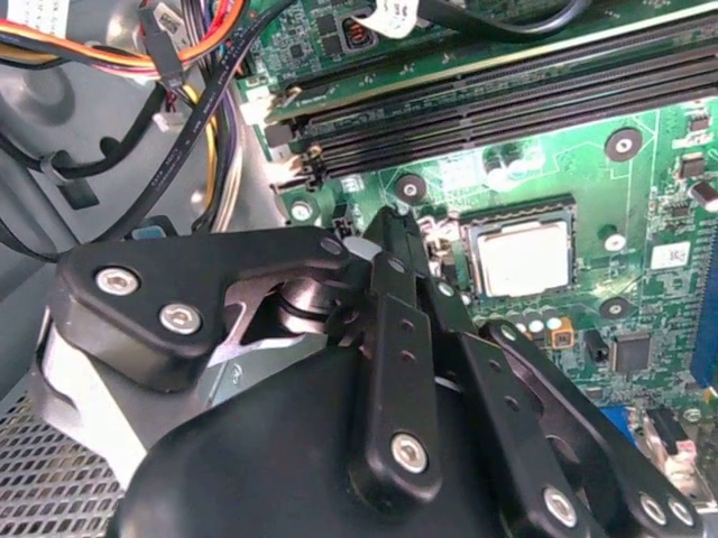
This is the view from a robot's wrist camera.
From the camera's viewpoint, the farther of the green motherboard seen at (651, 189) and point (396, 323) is the green motherboard seen at (651, 189).
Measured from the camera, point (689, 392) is 21.9 centimetres away.
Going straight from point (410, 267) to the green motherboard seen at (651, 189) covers 10.2 centimetres.
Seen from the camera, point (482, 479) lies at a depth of 7.3 centimetres.
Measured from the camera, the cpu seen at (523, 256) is 17.5 centimetres away.
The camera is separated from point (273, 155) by 16.7 centimetres.
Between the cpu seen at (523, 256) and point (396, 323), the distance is 10.1 centimetres.
